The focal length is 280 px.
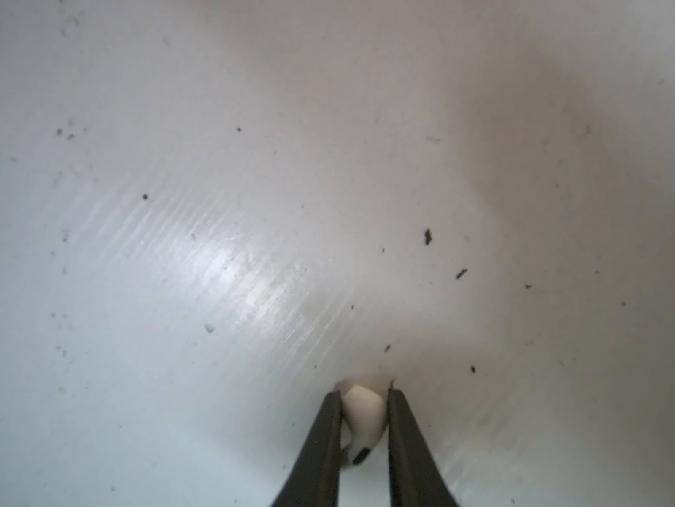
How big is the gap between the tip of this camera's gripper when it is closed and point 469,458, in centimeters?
4.5

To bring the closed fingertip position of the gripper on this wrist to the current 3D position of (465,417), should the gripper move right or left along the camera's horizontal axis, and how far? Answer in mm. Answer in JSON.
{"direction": "right", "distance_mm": 37}

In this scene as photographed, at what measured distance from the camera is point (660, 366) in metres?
0.09

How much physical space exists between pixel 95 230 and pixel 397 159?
9.4 cm

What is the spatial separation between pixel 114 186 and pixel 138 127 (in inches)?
0.70

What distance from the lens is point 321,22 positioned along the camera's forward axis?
8.1 cm

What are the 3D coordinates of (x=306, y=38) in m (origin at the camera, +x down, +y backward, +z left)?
(-0.058, -0.082, 0.009)

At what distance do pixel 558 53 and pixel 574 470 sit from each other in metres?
0.13

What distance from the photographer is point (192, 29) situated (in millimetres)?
83

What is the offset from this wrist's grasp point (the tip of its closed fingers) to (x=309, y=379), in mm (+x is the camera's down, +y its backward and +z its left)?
(-8, -3, 17)

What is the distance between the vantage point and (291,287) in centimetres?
9.3

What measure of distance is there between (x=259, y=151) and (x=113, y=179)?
0.04 metres

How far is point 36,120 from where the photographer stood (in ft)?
0.29

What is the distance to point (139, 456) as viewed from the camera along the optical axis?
104 mm

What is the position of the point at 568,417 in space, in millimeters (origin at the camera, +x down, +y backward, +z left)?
(55, -95, -82)

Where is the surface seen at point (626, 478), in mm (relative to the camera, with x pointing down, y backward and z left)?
(78, -96, -106)

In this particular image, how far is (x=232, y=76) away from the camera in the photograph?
8.4 cm

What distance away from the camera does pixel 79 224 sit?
0.09 metres

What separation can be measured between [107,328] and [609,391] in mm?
169

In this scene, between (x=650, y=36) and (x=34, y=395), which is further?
(x=34, y=395)

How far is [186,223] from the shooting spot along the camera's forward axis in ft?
0.30

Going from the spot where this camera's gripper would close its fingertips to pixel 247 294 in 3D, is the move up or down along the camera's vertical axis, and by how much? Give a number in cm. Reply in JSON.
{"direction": "up", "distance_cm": 3.6}

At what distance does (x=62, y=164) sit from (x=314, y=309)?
8.4 cm
